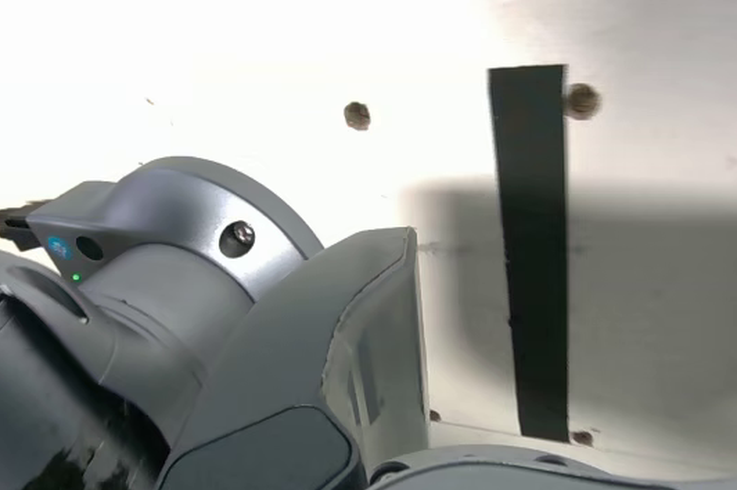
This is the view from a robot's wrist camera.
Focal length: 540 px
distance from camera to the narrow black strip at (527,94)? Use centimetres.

14.2

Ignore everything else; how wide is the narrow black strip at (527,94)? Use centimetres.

1.8

